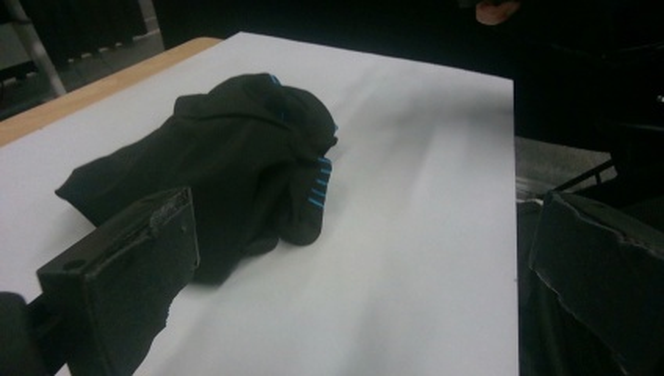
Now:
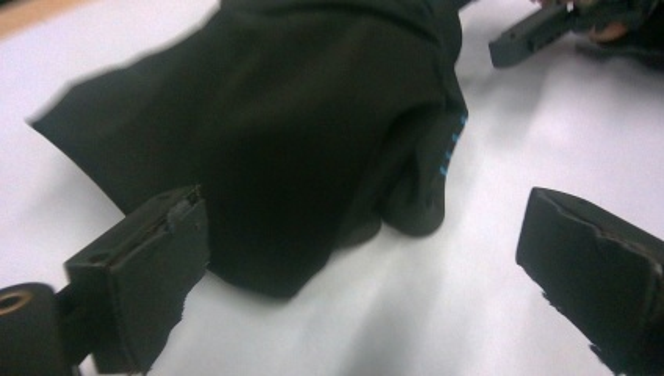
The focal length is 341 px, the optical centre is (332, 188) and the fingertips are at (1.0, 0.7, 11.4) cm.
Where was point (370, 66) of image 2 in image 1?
[251, 145]
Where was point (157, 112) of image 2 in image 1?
[132, 180]
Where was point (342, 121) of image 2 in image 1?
[236, 175]
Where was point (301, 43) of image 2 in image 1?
[217, 135]
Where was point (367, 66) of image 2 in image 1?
[250, 145]
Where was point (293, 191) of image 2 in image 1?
[215, 216]
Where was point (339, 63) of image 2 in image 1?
[235, 145]
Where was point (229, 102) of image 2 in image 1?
[176, 171]
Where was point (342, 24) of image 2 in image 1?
[238, 124]
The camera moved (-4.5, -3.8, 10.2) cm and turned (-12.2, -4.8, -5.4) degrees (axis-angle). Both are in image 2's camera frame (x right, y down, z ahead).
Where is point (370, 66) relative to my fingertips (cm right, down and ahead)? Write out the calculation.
Match in image 1: (251, 145)
Lens distortion: small
Without the rotation = (251, 145) rotated by (12.2, 4.8, 5.4) degrees = (285, 63)
Disparity in x = 285 - 370 = -85 px
Pixels from centre = 285 - 332 = -47 px
Depth = (focal length * move right - pixels from centre * move ahead) / disparity = (341 * (-4.5) - (-47) * 10.2) / (-85) = (-1534.5 - (-479.4)) / (-85) = -1055.1 / (-85) = 12.4 cm
Right of the camera = (x - centre x) * depth / focal length = (370 - 332) * 12.4 / 341 = 1.4 cm
Down from the camera = (y - centre y) * depth / focal length = (66 - 188) * 12.4 / 341 = -4.4 cm
From the fingertips = (right, down, depth) - fingertips = (1.4, -4.4, 12.4) - (1.0, 0.7, 11.4) = (0.4, -5.1, 1.0) cm
Between the fingers? no
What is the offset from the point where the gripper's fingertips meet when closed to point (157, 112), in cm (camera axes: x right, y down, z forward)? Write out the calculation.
Match in image 1: (132, 180)
Lens distortion: small, but the parallax is too slight for a reliable depth
Depth ≈ 15.2 cm
Right of the camera = (x - centre x) * depth / focal length = (157 - 332) * 15.2 / 341 = -7.8 cm
Down from the camera = (y - centre y) * depth / focal length = (112 - 188) * 15.2 / 341 = -3.4 cm
From the fingertips = (right, down, depth) - fingertips = (-7.8, -3.4, 15.2) - (1.0, 0.7, 11.4) = (-8.8, -4.1, 3.8) cm
Between the fingers? no
